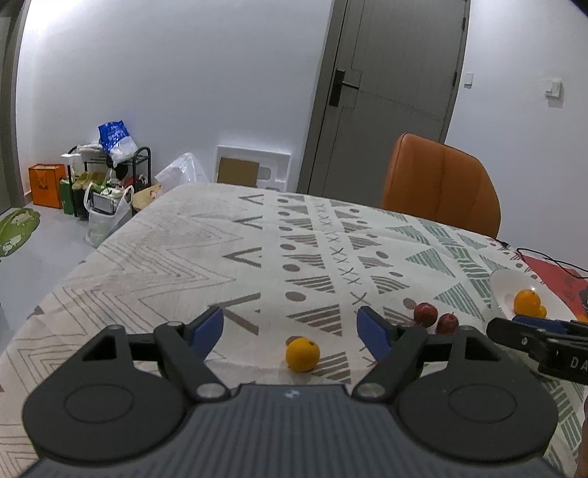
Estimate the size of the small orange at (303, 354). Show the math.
True size ≈ 2.5 cm
Edges: (284, 354), (320, 354)
Size in pixels = 320 - 284 = 36 px
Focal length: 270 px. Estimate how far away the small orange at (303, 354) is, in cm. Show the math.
Depth = focal length · true size / size in pixels = 270 · 2.5 / 36 = 18.8 cm
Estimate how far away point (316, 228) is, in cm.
38.3
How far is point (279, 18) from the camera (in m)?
1.176
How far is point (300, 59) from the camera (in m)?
1.314
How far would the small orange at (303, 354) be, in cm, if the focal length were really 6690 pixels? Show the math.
Depth = focal length · true size / size in pixels = 6690 · 2.5 / 36 = 464.6 cm
